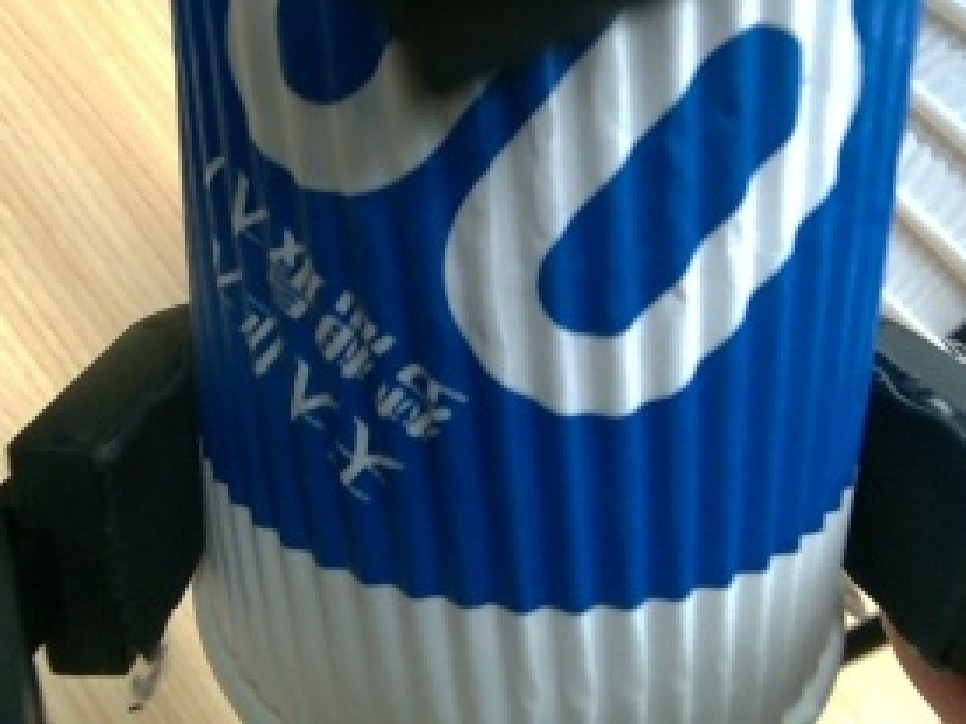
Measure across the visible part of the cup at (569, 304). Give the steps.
Actual span ≈ 5.6 cm
Opposite edges: (197, 304), (876, 304)
Span in pixels = 876 − 197 = 679 px
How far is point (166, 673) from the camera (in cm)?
13.9
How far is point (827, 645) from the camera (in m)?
0.071
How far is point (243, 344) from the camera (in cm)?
6.1
